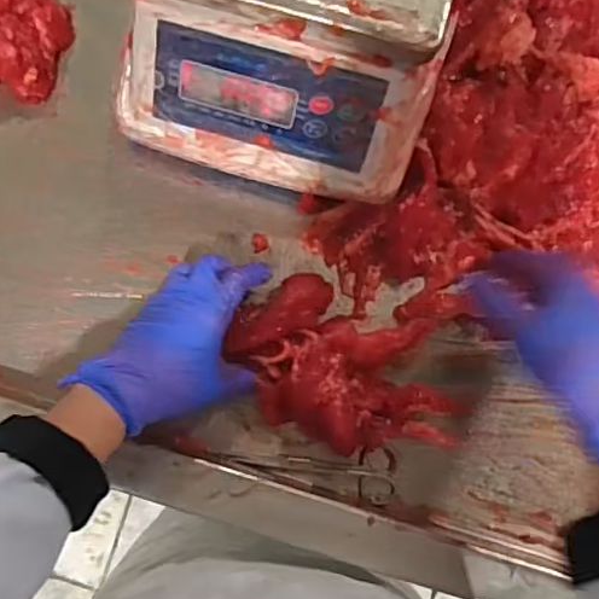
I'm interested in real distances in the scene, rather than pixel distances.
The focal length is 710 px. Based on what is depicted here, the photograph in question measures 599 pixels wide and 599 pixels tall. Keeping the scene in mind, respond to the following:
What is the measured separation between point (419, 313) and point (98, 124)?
0.310 metres

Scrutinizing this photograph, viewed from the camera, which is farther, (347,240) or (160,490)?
(347,240)

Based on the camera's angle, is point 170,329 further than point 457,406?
No

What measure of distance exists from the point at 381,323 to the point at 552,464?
174 mm

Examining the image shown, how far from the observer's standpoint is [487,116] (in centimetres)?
58.6

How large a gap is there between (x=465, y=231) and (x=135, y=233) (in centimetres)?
27.2

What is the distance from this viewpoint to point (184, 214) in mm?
591

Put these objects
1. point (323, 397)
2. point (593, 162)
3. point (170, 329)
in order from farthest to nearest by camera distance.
1. point (593, 162)
2. point (323, 397)
3. point (170, 329)

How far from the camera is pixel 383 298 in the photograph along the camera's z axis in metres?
0.587

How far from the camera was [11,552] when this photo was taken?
1.167 feet

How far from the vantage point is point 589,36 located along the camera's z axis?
1.940 ft

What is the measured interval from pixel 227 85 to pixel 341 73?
0.083 metres

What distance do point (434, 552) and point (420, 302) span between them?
0.196m

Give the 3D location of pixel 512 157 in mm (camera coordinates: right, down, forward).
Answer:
(166, -110, 577)

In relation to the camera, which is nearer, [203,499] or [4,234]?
[203,499]

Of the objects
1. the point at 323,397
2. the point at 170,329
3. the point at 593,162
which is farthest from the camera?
the point at 593,162

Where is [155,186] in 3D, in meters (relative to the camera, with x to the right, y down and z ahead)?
(-0.121, -0.093, 0.593)

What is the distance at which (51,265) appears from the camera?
0.571 m

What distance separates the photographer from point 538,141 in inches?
22.55

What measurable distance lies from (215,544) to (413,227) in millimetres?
311

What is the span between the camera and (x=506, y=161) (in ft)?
1.897

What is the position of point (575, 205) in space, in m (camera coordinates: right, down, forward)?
(0.223, -0.074, 0.598)

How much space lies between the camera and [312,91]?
51.2cm
